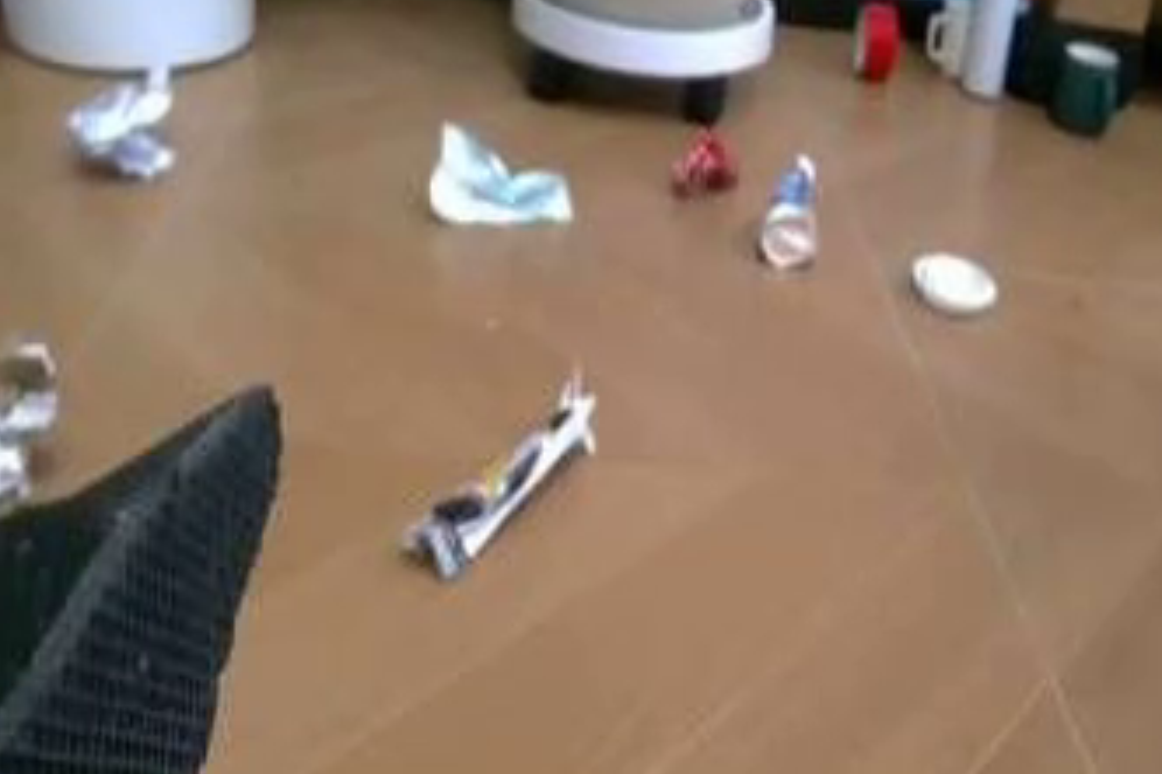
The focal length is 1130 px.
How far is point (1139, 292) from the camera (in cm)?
134.6
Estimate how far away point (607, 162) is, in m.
1.484
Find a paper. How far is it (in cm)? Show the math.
Position in the image: (470, 187)
Edge pixels: (436, 171), (568, 204)
Apparent size = sqrt((568 - 436)^2 + (204 - 171)^2) = 136 px
Physical size: about 15.6 cm
Depth = focal length * physical size / apparent size = 1130 * 15.6 / 136 = 129.6 cm
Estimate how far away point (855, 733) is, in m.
0.761
